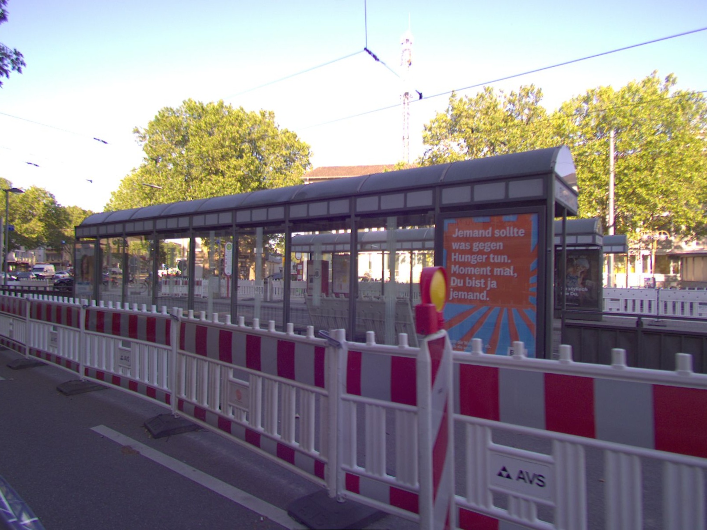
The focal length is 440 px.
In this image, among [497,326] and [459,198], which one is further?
[459,198]

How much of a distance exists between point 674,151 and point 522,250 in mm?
34578

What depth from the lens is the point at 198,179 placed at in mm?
50181

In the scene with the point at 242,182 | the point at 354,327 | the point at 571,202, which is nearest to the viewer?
the point at 571,202

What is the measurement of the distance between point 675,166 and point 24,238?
90554 millimetres

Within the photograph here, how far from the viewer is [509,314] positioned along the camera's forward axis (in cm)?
518

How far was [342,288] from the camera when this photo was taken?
758 inches

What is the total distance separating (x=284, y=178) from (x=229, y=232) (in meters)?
54.1

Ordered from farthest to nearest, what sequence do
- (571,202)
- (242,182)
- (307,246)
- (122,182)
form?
(122,182)
(242,182)
(307,246)
(571,202)

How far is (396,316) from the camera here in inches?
247

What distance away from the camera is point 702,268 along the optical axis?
89.1 feet

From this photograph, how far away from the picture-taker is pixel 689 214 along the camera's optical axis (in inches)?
1368

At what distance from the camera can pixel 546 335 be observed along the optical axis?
4.93 meters

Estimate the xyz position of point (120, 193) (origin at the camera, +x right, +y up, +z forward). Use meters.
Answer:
(-39.57, 11.74, 73.75)

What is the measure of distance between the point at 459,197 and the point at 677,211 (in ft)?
123

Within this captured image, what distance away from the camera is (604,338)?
4692mm

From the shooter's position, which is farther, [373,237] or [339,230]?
[373,237]

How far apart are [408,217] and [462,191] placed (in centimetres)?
225

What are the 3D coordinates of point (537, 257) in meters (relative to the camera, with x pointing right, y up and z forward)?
(2.09, 0.08, 5.05)

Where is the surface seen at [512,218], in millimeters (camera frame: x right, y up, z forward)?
(1867, 527, 5224)

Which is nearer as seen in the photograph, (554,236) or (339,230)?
(554,236)

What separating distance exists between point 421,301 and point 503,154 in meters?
12.1

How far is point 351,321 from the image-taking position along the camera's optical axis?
7197 millimetres
